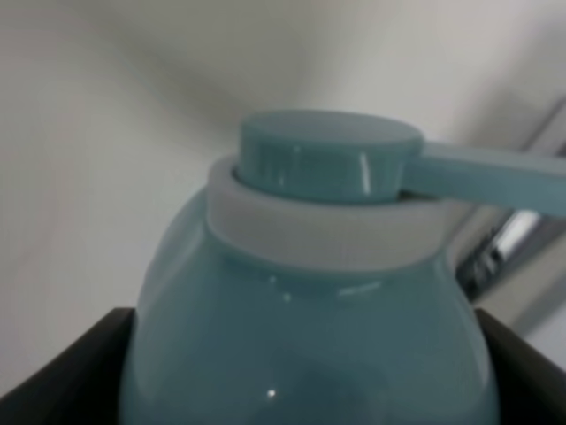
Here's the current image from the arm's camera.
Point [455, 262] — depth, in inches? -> It's about 8.7 inches away.
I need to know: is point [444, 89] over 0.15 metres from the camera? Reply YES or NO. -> YES
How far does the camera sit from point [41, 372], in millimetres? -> Somewhere near 90 millimetres.
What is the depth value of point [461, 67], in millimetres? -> Maybe 201 millimetres.
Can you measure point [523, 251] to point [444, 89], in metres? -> My estimate is 0.070 metres.
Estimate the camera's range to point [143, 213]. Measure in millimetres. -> Around 206 millimetres.
